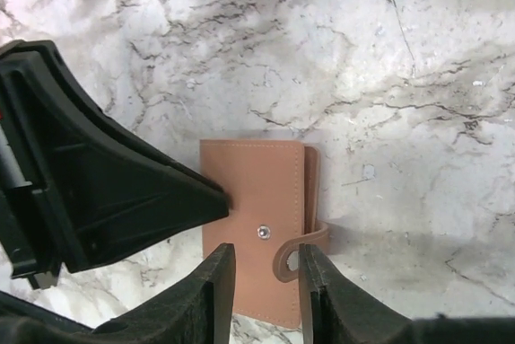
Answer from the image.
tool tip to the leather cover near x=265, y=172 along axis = 6.9 cm.
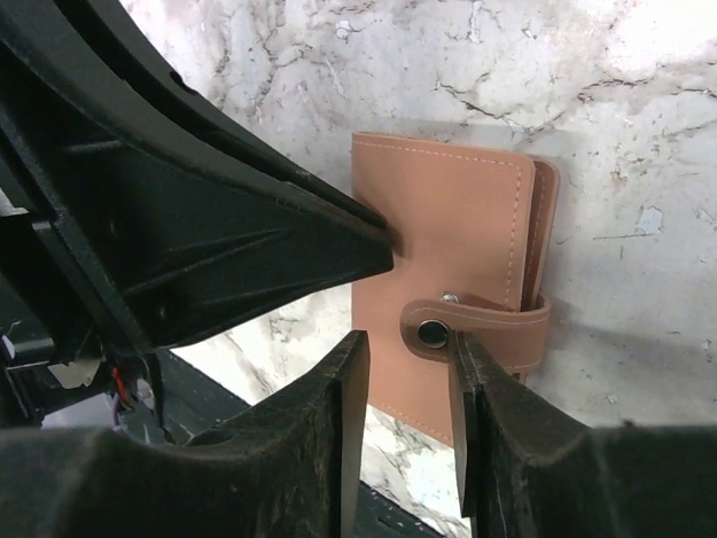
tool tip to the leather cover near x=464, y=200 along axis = 3.3 cm.
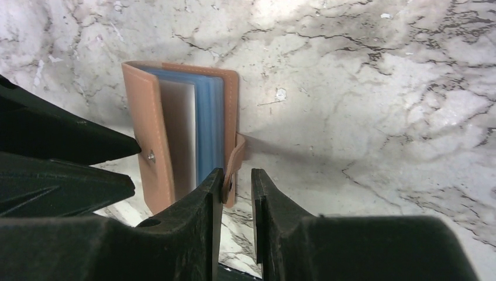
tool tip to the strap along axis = 1.4 cm.
